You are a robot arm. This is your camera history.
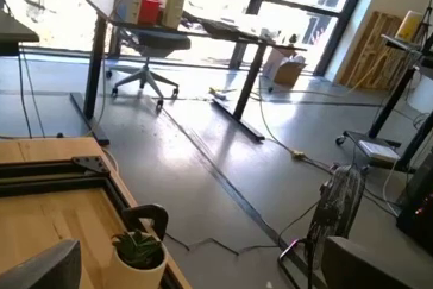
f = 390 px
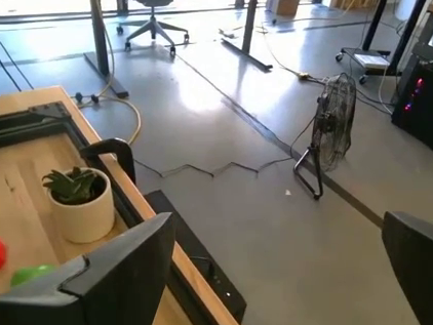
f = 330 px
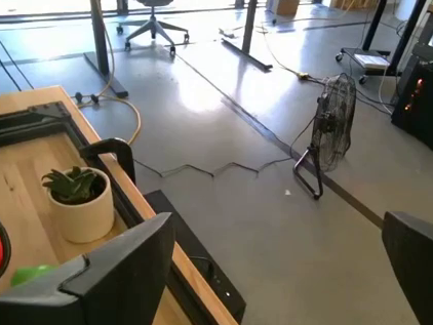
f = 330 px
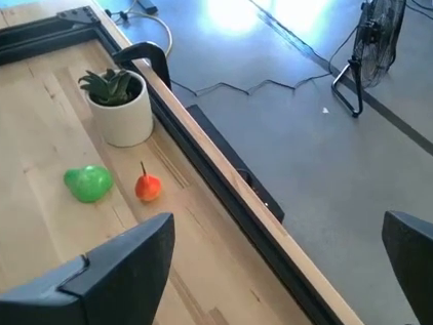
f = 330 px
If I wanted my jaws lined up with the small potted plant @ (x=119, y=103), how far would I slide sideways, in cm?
18.4 centimetres left to line up with the small potted plant @ (x=119, y=103).
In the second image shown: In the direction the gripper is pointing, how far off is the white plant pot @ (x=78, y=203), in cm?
I'd say 28.8 centimetres.
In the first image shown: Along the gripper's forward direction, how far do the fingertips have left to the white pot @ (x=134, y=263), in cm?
34.5 centimetres along the approach axis.
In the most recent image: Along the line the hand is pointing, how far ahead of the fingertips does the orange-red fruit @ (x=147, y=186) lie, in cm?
About 26.5 centimetres along the axis.
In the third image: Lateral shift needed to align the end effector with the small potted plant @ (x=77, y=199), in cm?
Roughly 23.7 centimetres left for the small potted plant @ (x=77, y=199).
